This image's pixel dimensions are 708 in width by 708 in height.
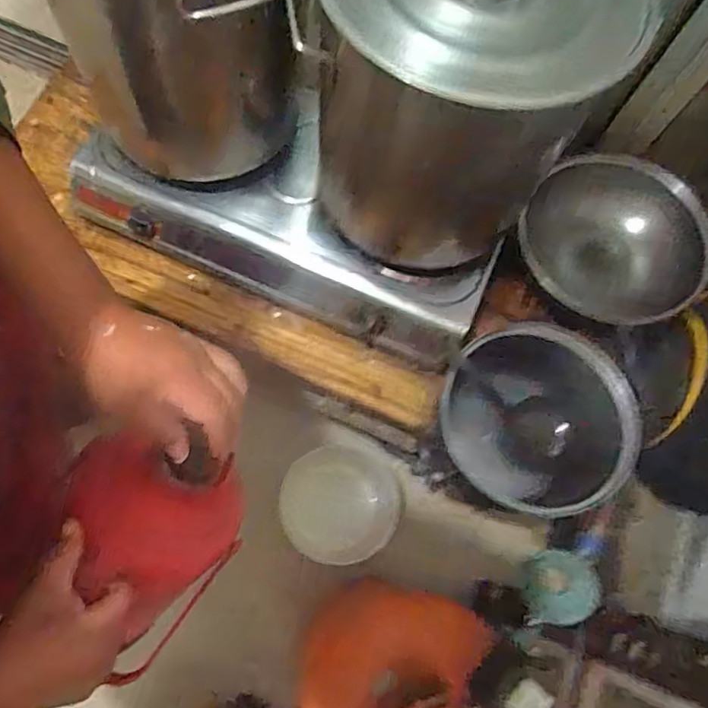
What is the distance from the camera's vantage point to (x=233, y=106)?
808 mm

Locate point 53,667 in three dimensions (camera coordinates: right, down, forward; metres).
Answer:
(-0.223, 0.233, 0.396)

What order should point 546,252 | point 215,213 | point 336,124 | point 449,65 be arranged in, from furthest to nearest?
point 546,252 > point 215,213 > point 336,124 > point 449,65

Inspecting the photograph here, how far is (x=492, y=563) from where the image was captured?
117.5cm

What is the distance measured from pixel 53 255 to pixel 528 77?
0.469 meters

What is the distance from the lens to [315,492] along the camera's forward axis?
47.30 inches

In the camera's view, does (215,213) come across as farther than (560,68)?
Yes

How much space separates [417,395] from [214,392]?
0.563 meters

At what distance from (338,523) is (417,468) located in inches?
9.21

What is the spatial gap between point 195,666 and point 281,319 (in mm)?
719

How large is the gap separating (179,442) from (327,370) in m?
0.533

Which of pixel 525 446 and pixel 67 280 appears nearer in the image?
pixel 67 280

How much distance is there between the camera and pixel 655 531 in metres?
1.160

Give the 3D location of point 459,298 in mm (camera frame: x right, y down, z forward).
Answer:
(166, -88, 895)

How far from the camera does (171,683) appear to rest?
3.488 feet

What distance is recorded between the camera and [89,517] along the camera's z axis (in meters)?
0.464

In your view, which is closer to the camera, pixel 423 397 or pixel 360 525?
pixel 423 397

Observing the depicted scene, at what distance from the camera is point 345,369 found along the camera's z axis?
3.105ft

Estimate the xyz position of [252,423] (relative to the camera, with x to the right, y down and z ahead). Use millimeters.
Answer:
(-233, 161, 1258)

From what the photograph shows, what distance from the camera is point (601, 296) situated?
3.403ft

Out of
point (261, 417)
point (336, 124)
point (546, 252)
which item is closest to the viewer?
point (336, 124)

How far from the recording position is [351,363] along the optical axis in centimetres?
95.1

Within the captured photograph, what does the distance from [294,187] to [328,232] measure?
0.093 metres
